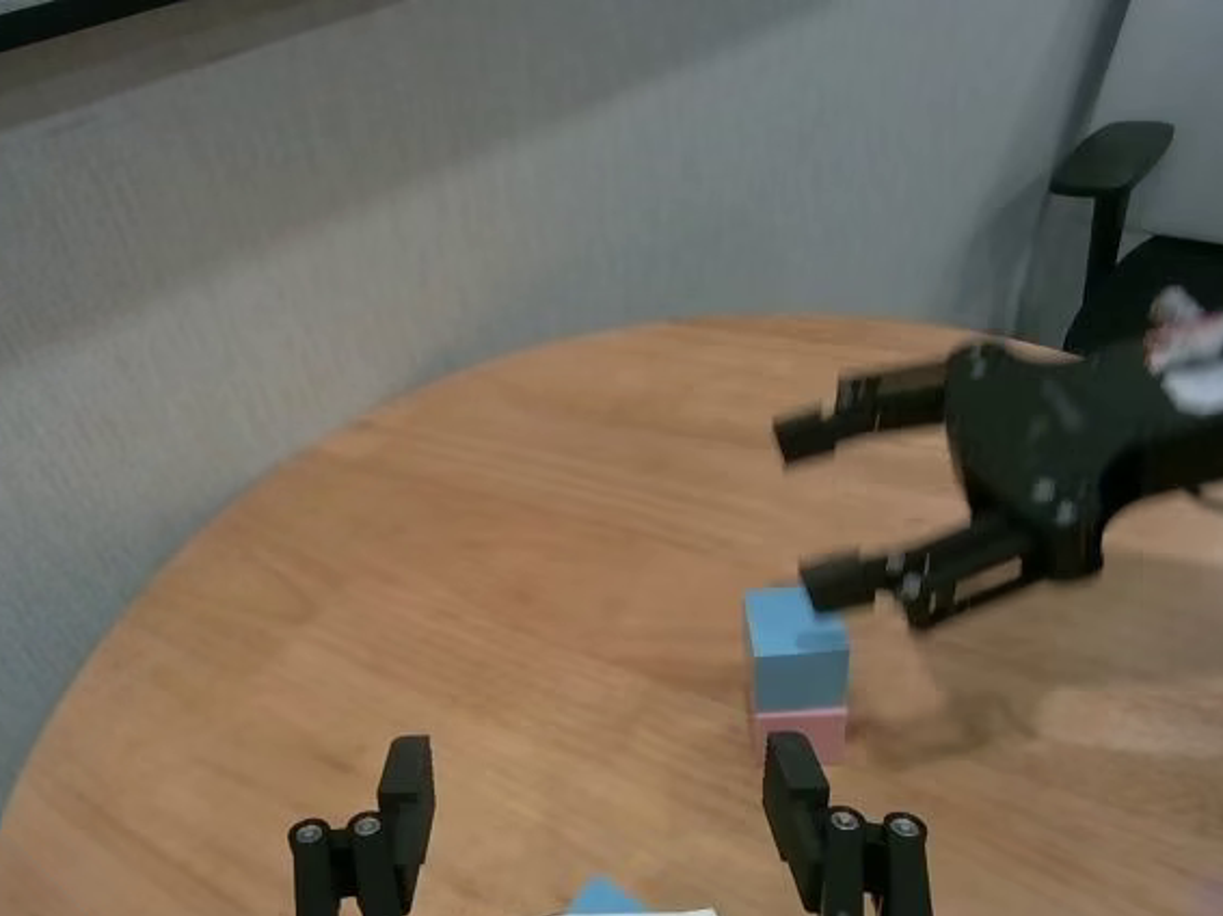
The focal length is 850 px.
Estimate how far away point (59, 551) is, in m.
0.441
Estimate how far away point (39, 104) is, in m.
0.361
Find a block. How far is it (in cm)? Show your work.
Position in the image: (798, 647)
Endpoints: (796, 588), (796, 709)
Apparent size = 709 - 588 = 121 px
True size: about 4.0 cm
Distance from the camera = focal length * true size / apparent size = 850 * 4.0 / 121 = 28.1 cm
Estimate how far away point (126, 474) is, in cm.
45.1
